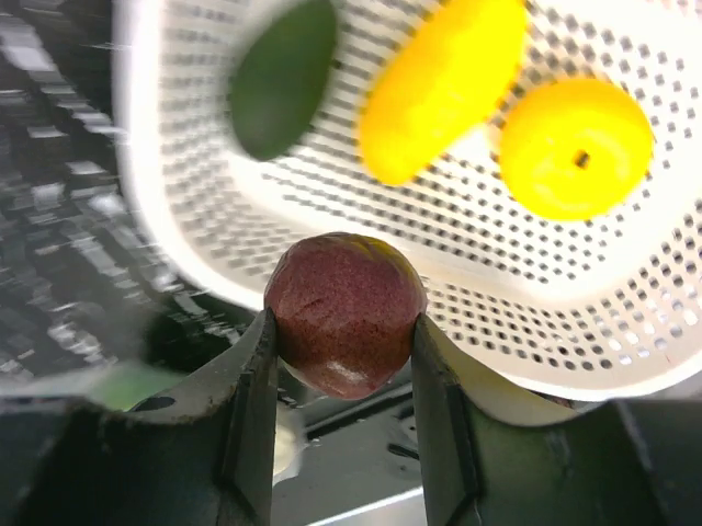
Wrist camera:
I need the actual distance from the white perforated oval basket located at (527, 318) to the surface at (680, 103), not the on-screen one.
~16.8 cm
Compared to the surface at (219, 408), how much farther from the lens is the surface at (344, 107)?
20.7 cm farther.
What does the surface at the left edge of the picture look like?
Dark and shiny, with blurry reflections
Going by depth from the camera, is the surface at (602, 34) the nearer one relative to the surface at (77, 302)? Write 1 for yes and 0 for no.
1
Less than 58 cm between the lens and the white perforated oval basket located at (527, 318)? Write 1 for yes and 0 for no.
1
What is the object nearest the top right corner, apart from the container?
It is a round yellow item with a small dark spot in its middle, like a toy fruit or vegetable.
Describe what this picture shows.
A gripper holds a round, dark reddish item beside a white container full of small holes, which has two yellow items and a dark green one in it.
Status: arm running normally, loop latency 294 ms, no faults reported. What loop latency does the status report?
294 ms
